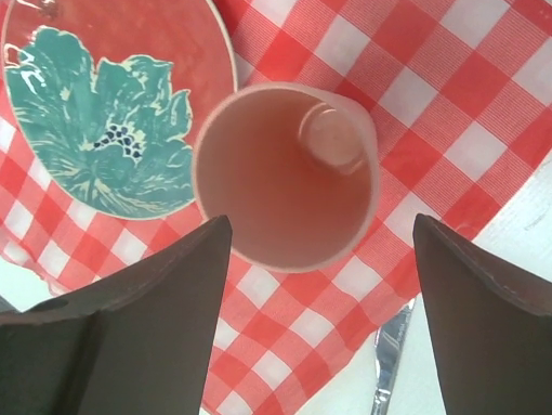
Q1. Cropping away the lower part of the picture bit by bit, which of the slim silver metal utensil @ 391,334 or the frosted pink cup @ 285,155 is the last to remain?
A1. The frosted pink cup

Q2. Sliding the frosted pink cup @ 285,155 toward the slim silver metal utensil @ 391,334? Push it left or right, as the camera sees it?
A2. Right

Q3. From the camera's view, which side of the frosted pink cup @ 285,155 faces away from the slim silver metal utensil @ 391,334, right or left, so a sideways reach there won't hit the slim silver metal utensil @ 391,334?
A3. Left

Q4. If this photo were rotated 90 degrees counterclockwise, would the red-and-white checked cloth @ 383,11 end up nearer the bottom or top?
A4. Top

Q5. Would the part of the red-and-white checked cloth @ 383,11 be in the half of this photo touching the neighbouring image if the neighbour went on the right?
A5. Yes

